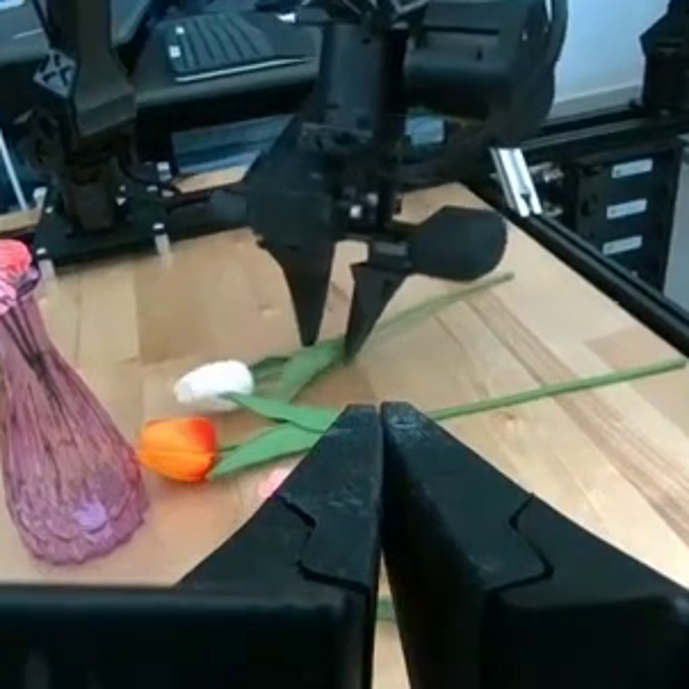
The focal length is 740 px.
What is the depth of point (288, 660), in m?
0.036
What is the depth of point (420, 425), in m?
0.098
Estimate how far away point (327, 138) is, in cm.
42.8
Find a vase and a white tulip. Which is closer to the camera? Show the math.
Vase: at (67, 457), depth ≈ 35.4 cm
White tulip: at (224, 377), depth ≈ 44.0 cm
Depths: 35.4 < 44.0
Closer: vase
